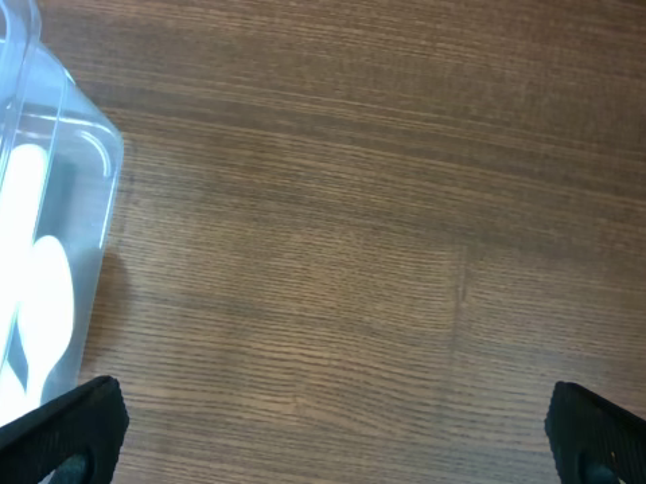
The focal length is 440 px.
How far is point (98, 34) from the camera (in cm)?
24.0
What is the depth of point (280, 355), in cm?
22.1
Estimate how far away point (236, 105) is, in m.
0.238
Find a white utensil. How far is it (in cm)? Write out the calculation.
Position in the image: (47, 295)
Endpoints: (45, 237), (45, 378)
Apparent size = 378 − 237 = 141 px
True size ≈ 6.6 cm
Depth = focal length × true size ÷ apparent size = 440 × 6.6 ÷ 141 = 20.6 cm
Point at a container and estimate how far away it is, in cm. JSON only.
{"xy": [38, 174], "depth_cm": 21.5}
